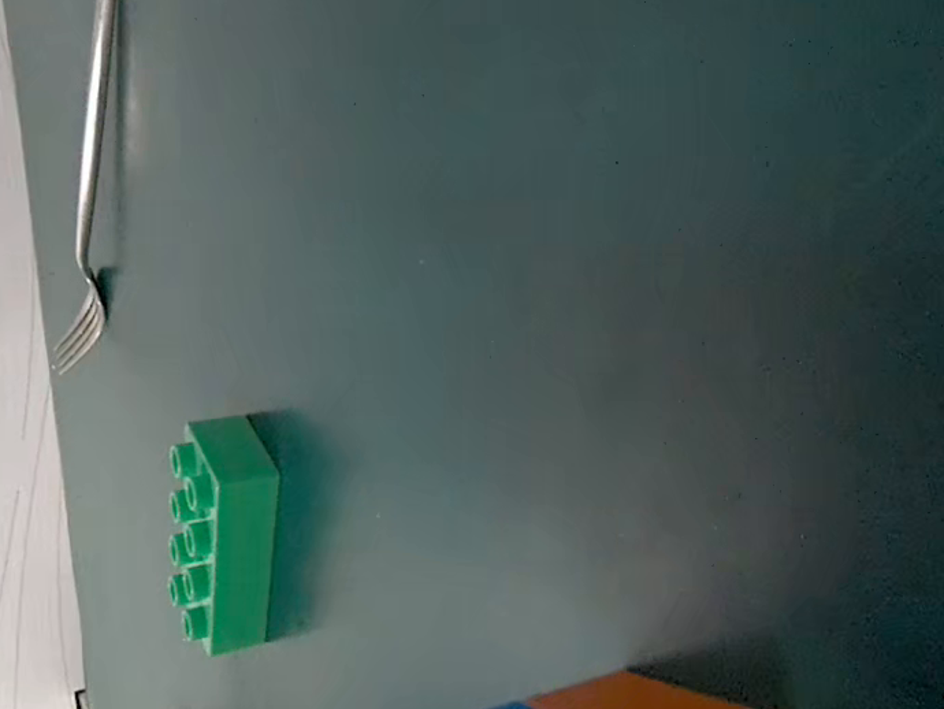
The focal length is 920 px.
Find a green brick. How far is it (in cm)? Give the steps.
Pixel: (223, 470)
Edges: (223, 418), (223, 653)
Span in the image = 653 - 418 = 235 px
Real span: about 6.9 cm
Depth = focal length * real span / span in the image = 920 * 6.9 / 235 = 27.0 cm
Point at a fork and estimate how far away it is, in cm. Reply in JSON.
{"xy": [104, 19], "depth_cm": 37.7}
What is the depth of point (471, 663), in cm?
18.0
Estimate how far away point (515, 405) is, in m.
0.159
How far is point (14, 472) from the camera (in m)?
0.776
